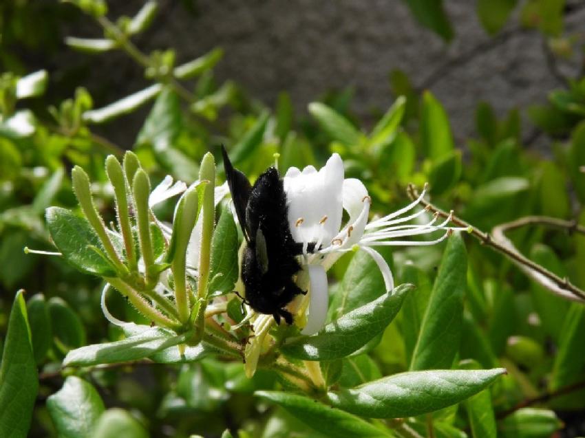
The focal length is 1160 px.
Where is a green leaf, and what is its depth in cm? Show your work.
Pixel: (413, 392)
Edges: (333, 405), (505, 370)
Size in pixels = √((505 - 333)² + (405 - 370)²) = 176 px
Physical size ≈ 2.7 cm
Distance = focal length · physical size / size in pixels = 1160 · 2.7 / 176 = 17.8 cm
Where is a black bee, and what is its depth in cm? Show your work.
Pixel: (266, 242)
Edges: (223, 147), (279, 322)
Size in pixels = √((279 - 223)² + (322 - 147)²) = 184 px
Physical size ≈ 2.8 cm
Distance = focal length · physical size / size in pixels = 1160 · 2.8 / 184 = 17.7 cm
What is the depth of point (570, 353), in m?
0.248
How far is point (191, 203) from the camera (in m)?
0.169
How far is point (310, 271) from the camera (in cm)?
17.7
